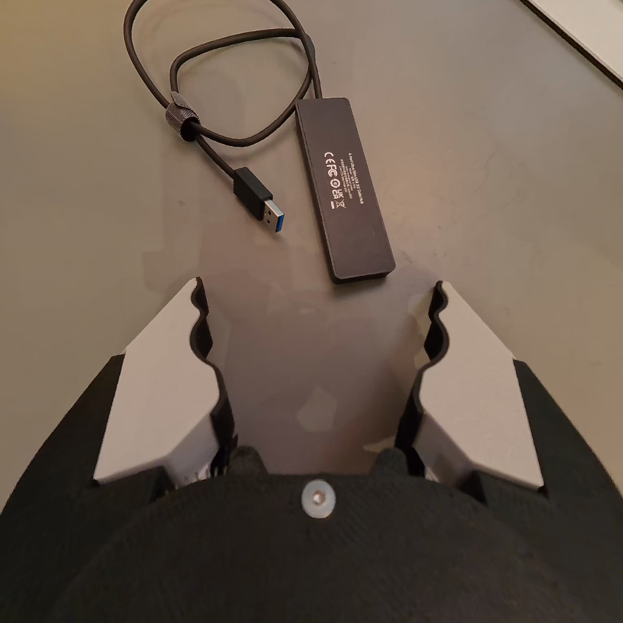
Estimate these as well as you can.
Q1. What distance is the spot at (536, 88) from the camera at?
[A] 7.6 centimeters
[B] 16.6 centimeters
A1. [B] 16.6 centimeters

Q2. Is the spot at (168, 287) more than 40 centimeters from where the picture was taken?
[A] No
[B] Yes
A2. [A] No

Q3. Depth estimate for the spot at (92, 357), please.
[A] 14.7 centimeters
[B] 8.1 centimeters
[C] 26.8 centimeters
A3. [A] 14.7 centimeters

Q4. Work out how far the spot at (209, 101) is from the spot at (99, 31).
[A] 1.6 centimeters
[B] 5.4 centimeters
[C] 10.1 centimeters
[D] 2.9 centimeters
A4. [C] 10.1 centimeters

